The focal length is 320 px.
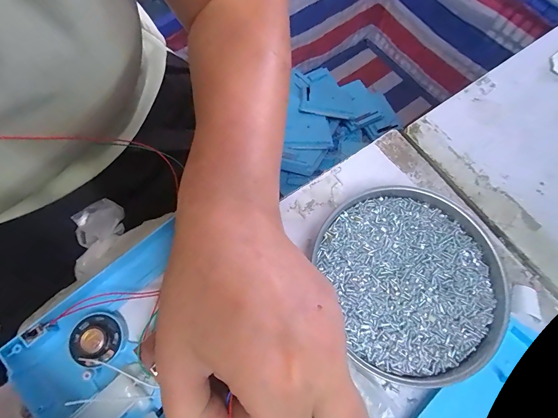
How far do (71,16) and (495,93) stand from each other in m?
0.35

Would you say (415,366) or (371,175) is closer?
(415,366)

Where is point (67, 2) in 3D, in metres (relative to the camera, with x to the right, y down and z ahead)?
(-0.108, -0.105, 0.162)

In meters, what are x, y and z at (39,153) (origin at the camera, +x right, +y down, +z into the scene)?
(-0.149, -0.035, 0.197)

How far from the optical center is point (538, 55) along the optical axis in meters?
0.33

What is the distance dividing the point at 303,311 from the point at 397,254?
0.447 feet

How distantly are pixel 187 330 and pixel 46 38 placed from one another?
16.2 cm

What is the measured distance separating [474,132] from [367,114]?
0.77 meters

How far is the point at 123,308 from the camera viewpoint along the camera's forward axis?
0.20 meters

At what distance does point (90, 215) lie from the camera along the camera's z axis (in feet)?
0.70

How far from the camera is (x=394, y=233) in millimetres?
247

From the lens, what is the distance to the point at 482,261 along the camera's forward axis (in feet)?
0.78

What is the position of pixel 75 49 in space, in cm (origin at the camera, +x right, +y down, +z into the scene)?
(-11.2, -8.8, 17.4)

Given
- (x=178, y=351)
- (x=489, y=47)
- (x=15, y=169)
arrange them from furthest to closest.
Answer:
(x=489, y=47), (x=15, y=169), (x=178, y=351)

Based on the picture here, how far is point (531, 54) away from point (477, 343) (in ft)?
0.99

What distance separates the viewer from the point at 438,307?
0.23 meters

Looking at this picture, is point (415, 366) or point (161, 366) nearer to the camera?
point (161, 366)

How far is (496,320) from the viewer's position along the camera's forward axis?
222 millimetres

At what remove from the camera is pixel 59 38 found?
0.546ft

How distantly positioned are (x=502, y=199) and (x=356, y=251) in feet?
0.45

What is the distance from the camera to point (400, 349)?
218mm

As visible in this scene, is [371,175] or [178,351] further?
[371,175]

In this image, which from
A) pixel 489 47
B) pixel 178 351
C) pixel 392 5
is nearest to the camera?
pixel 178 351
